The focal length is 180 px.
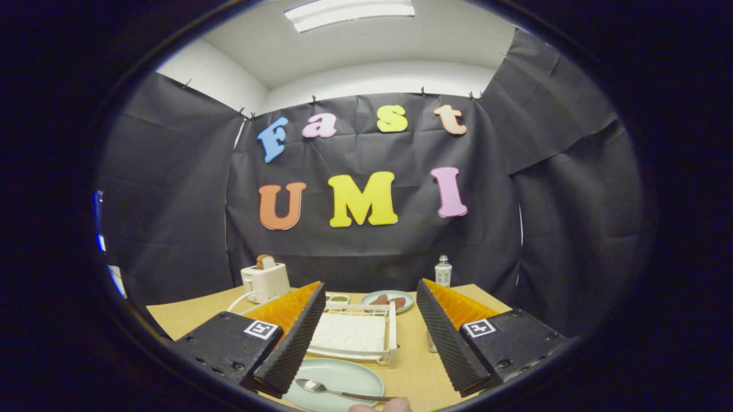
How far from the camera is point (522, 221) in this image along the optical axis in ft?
2.457

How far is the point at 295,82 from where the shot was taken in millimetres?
1369

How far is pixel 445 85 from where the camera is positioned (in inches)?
41.90

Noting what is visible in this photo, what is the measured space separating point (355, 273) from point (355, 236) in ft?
0.688

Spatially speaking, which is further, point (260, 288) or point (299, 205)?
point (299, 205)

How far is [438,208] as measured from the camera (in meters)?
0.888

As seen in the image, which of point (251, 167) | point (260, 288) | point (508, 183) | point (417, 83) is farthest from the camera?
point (417, 83)

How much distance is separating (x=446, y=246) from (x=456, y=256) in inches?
3.20

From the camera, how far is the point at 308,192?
0.952m

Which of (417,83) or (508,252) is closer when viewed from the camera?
(508,252)

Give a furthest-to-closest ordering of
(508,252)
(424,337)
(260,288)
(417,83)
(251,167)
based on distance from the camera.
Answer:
(417,83), (251,167), (508,252), (260,288), (424,337)

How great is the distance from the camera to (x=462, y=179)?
0.898 meters

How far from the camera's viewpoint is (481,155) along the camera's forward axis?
0.910 meters

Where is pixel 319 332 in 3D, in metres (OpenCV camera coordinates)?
(-0.139, 0.371, 0.368)

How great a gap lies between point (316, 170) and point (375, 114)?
583 mm

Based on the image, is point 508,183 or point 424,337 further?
point 508,183

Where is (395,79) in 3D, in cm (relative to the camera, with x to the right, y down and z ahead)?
(20.4, -125.9, 115.5)

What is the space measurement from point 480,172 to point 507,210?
29.1 cm

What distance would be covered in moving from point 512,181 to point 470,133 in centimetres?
42.7

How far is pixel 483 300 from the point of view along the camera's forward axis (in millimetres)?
497

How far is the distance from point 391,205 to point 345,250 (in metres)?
0.347

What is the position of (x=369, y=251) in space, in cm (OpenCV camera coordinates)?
(-1.3, 22.9, 87.4)

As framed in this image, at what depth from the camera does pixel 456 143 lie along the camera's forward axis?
3.153 feet
